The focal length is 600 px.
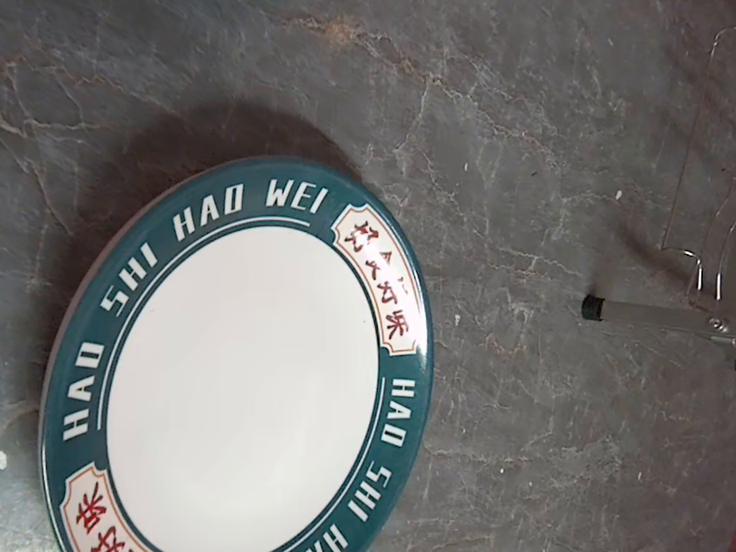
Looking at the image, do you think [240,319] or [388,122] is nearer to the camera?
[240,319]

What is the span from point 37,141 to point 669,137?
1.539 ft

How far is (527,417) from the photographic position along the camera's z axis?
1.381 ft

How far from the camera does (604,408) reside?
493mm

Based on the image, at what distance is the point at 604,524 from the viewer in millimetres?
519

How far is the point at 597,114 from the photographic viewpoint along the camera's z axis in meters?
0.430

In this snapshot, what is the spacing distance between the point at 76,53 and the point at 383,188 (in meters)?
0.156

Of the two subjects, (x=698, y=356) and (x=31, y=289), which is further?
(x=698, y=356)

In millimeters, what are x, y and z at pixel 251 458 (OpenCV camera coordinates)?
(-53, 75, 257)

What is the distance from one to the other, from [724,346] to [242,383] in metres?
0.553

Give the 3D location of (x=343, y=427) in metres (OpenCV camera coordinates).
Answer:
(-0.014, 0.068, 0.288)

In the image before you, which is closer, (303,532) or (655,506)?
(303,532)

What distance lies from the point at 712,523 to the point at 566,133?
1.580 ft

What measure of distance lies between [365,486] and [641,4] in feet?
1.197

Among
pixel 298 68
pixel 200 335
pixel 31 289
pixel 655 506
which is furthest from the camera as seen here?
pixel 655 506

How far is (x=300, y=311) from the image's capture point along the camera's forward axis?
0.860 ft

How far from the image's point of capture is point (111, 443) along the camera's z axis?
20.3 centimetres

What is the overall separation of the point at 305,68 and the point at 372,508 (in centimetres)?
19.3

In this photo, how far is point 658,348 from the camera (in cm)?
54.3

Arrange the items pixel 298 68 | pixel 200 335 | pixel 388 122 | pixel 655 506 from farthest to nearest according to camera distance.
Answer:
pixel 655 506, pixel 388 122, pixel 298 68, pixel 200 335

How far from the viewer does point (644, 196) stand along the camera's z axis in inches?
19.28

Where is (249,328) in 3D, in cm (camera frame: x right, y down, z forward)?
(-5.2, 2.1, 24.8)

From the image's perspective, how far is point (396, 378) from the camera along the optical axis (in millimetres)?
295
